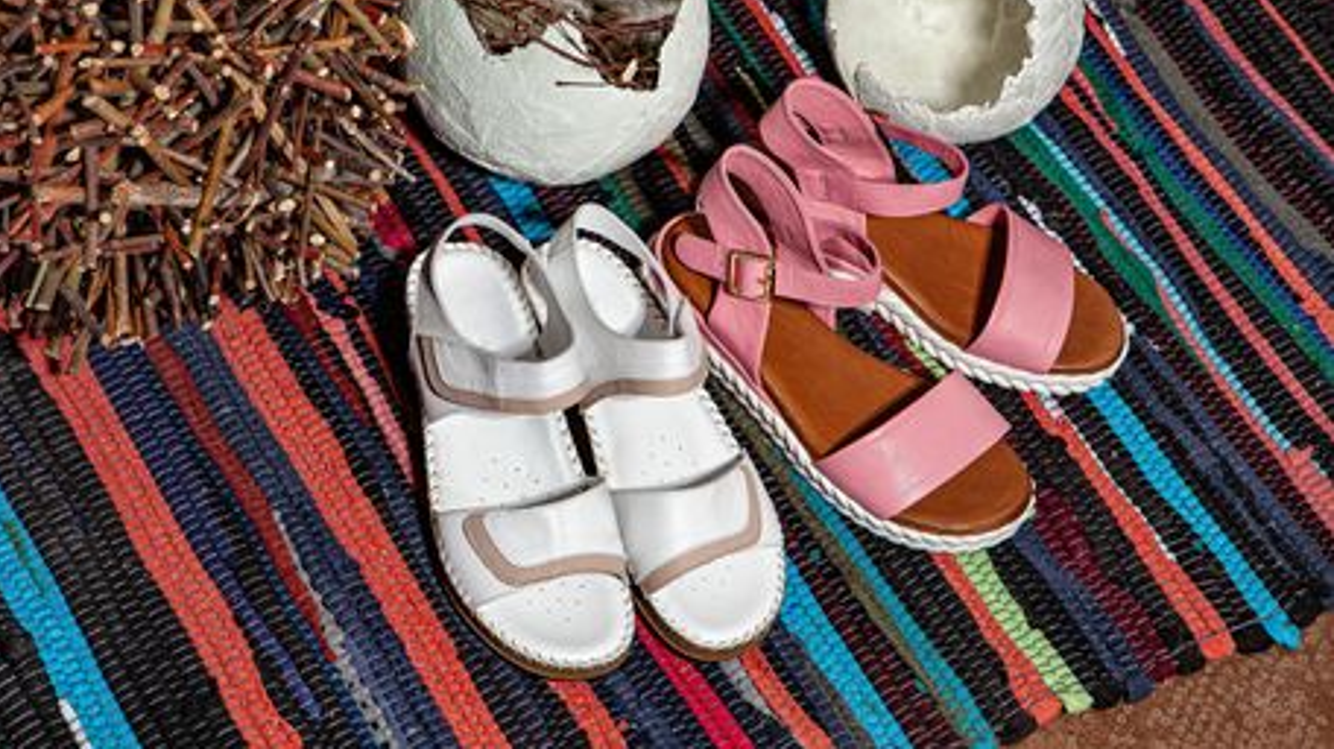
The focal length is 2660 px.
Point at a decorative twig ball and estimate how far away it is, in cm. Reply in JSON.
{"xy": [153, 86], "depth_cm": 115.8}
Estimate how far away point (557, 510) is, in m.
1.335
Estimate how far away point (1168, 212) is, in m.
1.502
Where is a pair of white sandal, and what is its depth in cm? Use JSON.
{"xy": [536, 475], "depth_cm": 136.5}
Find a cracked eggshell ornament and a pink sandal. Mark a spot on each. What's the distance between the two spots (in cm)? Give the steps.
Cracked eggshell ornament: at (533, 77), depth ~ 130.2 cm
Pink sandal: at (829, 378), depth ~ 141.4 cm
Gap across the image ~ 21.9 cm
Depth gap = 141.4 - 130.2 = 11.2 cm
Distance = sqrt(gap across the image**2 + depth gap**2) = sqrt(21.9**2 + 11.2**2) = 24.6 cm
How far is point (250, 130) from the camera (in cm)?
119.3
